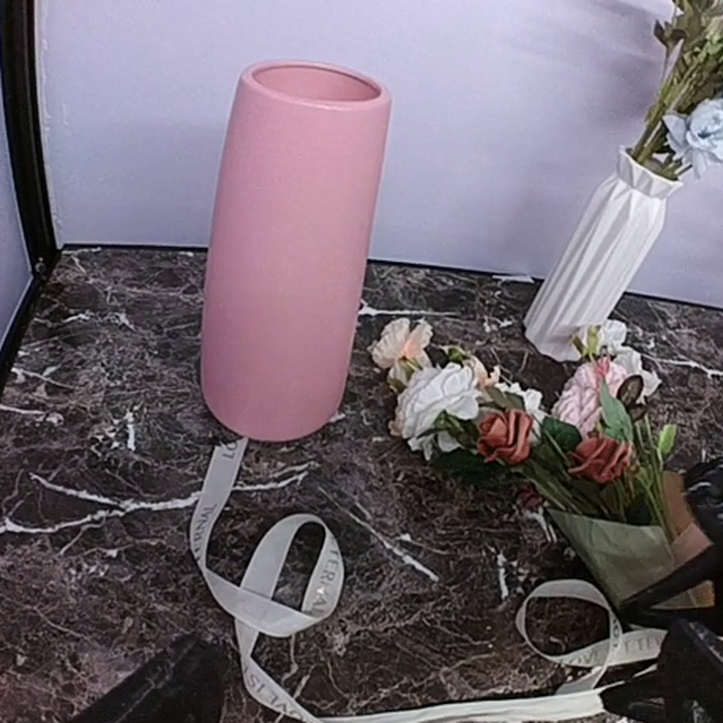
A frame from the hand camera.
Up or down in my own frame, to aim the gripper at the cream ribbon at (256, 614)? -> down
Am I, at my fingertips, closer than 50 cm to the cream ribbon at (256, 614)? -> yes
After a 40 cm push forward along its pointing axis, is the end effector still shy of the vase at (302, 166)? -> no
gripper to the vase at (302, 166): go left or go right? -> left
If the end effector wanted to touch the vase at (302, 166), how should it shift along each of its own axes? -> left: 7.1 cm / up: 8.2 cm / forward: 22.4 cm
